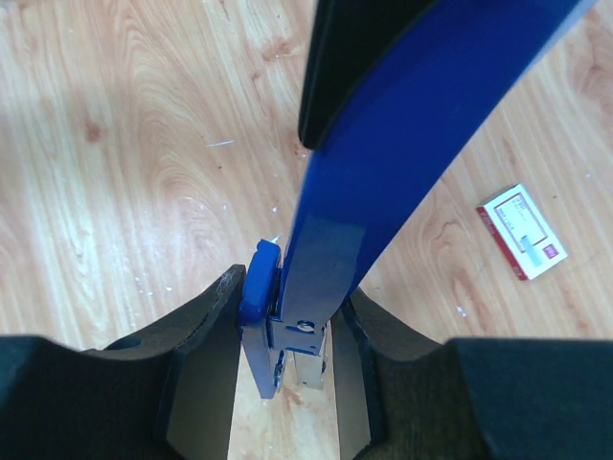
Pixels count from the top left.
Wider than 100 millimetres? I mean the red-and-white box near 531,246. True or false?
False
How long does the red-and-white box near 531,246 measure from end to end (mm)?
Roughly 70 millimetres
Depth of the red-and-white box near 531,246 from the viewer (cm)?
Roughly 29.4 centimetres
